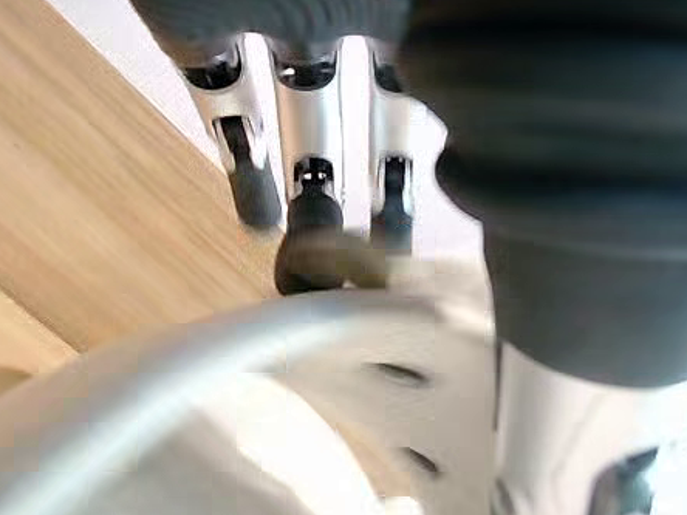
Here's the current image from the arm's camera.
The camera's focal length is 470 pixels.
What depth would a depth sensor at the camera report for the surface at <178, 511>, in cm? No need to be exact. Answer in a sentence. The surface at <178, 511> has a depth from the camera of 10 cm.
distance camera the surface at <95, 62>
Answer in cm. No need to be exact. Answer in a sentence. From the lens, the surface at <95, 62> is about 12 cm away.
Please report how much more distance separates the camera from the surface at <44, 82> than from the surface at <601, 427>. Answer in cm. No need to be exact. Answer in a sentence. Relative to the camera, the surface at <44, 82> is deeper than the surface at <601, 427> by 5 cm.
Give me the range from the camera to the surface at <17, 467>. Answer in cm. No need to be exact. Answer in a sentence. The range from the camera to the surface at <17, 467> is 7 cm.
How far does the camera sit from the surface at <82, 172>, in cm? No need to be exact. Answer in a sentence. The estimated depth of the surface at <82, 172> from the camera is 12 cm.
